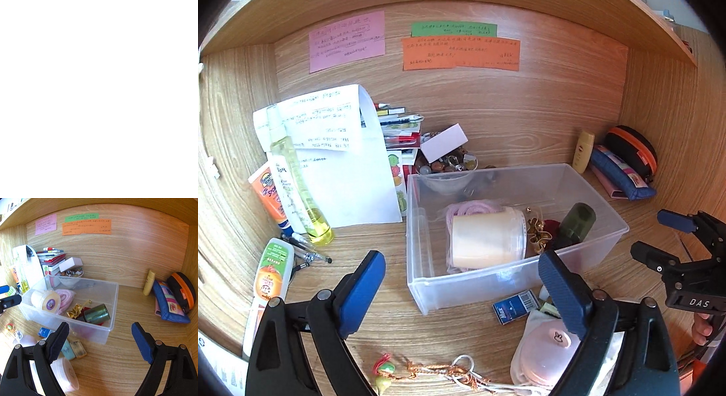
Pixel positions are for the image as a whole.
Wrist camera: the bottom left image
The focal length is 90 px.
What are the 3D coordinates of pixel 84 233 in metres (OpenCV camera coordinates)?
(-0.058, -0.250, 0.309)

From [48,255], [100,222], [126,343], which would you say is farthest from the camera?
[48,255]

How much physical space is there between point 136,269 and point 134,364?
0.330 meters

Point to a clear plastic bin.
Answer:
(113, 304)

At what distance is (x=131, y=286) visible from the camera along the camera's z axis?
39.5 cm

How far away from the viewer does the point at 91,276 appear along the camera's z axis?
1.352ft

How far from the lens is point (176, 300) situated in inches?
8.83

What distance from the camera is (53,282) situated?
32.0 centimetres

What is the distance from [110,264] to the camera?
36.4 centimetres

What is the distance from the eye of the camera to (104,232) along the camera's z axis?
0.957 feet

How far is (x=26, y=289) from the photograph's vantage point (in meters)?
0.346

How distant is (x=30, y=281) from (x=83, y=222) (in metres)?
0.342

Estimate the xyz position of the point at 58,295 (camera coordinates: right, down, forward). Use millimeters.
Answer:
(-102, -5, 222)

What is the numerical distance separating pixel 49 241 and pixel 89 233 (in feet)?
0.686

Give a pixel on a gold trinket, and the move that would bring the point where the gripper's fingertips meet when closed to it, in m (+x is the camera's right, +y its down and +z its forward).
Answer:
[74, 311], offset (-0.066, -0.001, 0.113)

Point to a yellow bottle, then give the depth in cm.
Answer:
(149,282), 30.9 cm

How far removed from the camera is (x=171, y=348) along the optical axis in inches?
2.21

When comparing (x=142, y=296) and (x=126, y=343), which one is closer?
(x=126, y=343)

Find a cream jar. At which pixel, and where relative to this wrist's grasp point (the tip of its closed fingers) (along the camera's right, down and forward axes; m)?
(46, 301), offset (-0.122, -0.029, 0.063)

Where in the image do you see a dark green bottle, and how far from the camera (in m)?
(96,314), 0.206 m

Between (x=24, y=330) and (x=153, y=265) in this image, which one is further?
(x=153, y=265)

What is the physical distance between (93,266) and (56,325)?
0.284m
